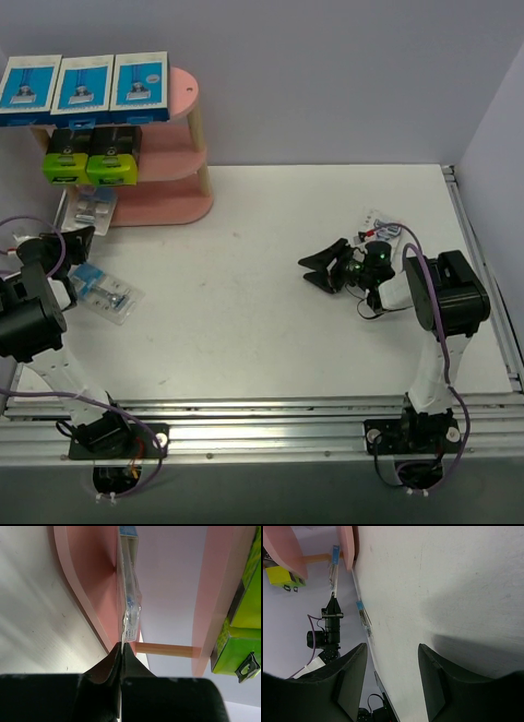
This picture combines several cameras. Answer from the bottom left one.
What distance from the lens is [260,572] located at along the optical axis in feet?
0.391

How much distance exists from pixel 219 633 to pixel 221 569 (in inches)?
3.27

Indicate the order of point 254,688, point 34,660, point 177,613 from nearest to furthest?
point 34,660
point 177,613
point 254,688

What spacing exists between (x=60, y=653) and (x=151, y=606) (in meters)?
0.381

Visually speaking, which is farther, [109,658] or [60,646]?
[60,646]

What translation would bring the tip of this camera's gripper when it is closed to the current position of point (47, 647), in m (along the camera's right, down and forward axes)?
(-0.090, 0.007, 0.035)

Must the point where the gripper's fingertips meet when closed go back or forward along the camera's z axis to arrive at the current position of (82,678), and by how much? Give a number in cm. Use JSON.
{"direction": "back", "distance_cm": 11.3}

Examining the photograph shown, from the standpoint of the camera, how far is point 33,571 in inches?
6.32

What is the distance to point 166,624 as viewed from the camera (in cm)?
58.4

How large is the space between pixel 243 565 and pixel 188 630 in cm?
46.5

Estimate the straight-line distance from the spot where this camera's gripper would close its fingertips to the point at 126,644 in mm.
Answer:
17

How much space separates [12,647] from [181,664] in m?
0.749

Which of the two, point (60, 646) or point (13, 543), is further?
point (60, 646)

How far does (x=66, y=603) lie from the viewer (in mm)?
211

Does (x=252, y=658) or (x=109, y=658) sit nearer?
(x=109, y=658)

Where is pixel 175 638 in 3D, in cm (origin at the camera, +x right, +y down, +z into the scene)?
(18.3, 5.0, 63.5)

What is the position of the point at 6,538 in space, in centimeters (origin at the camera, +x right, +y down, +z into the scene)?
(-10.4, -7.4, 13.4)

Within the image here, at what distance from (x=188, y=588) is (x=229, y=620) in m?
0.300

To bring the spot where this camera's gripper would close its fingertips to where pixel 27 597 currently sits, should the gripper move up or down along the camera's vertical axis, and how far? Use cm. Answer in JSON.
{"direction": "up", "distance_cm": 4.5}

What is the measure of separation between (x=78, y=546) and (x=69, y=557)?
20 millimetres

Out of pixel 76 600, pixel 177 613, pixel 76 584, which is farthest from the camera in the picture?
pixel 177 613

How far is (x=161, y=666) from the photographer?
84.8 centimetres

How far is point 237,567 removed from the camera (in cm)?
13.8

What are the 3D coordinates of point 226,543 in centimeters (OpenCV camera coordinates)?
(8.7, -7.4, 14.2)

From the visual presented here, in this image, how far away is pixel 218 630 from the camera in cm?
19.8

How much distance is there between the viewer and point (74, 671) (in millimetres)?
237

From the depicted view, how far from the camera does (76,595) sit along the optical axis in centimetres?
21.0
